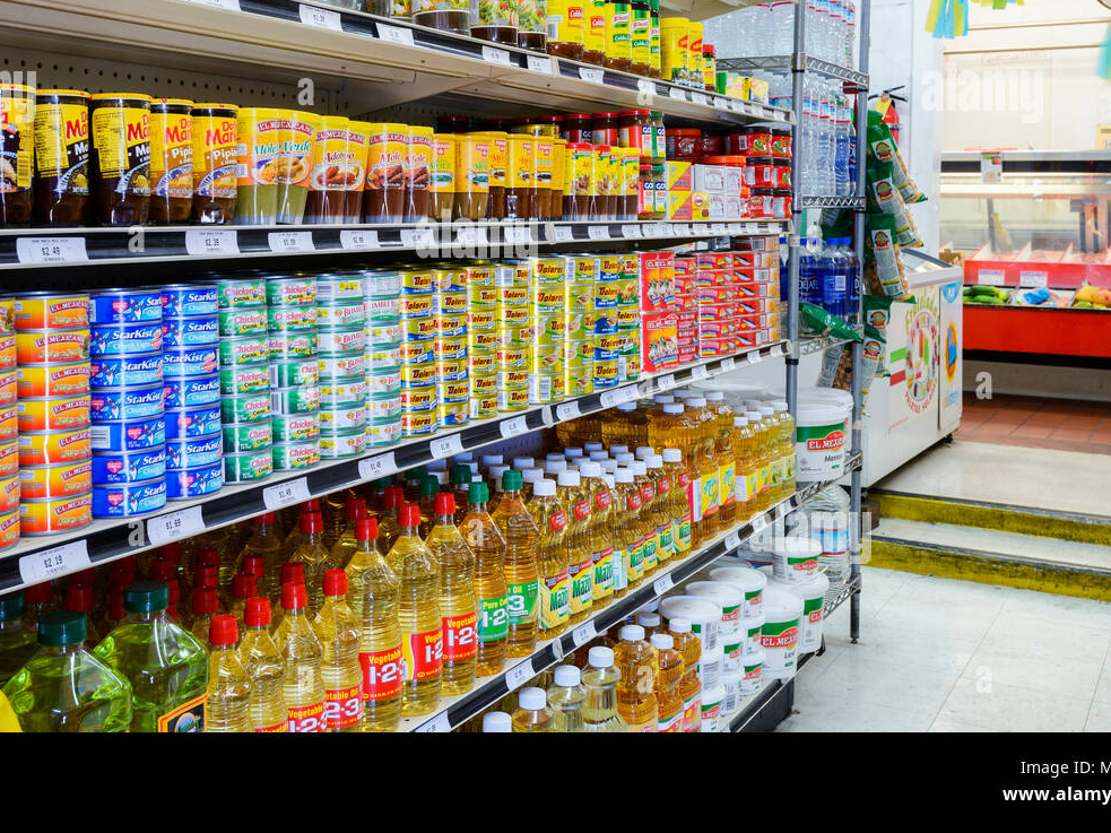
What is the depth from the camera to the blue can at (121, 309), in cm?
158.9
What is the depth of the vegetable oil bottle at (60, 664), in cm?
150.5
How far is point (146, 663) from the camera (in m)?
1.65
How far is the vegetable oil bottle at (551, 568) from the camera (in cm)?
254.3
